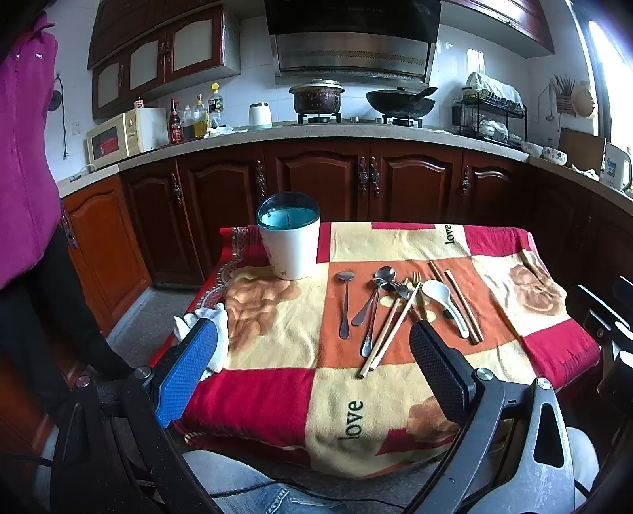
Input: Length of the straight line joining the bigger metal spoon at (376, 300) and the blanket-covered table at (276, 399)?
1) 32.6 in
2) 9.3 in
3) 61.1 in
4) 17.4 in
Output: 2
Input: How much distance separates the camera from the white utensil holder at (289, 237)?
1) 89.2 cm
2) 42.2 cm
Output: 2
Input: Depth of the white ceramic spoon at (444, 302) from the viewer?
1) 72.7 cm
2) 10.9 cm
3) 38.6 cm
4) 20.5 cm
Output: 3
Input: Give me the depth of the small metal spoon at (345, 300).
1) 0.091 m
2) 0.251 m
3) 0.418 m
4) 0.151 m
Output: 3
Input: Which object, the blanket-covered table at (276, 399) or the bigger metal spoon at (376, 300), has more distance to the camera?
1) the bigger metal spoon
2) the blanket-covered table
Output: 1
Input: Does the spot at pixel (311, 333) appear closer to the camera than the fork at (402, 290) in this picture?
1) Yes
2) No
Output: 1
